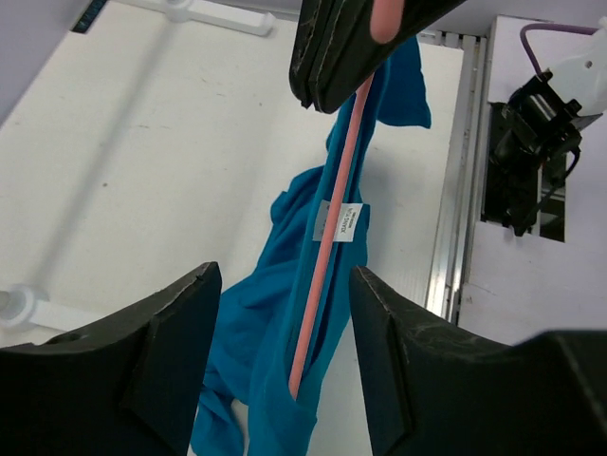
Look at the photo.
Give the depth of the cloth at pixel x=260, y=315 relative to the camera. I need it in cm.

43.6 cm

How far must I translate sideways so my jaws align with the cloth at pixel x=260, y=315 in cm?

left 3.8 cm

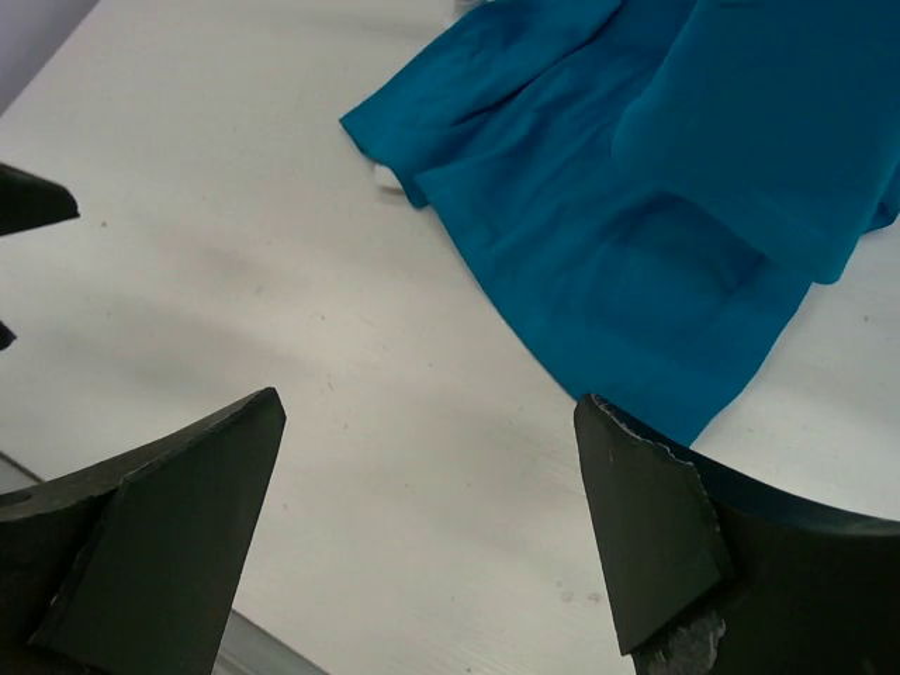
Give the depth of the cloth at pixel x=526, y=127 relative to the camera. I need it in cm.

42.6 cm

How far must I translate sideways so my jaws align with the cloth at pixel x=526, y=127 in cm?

right 6.3 cm

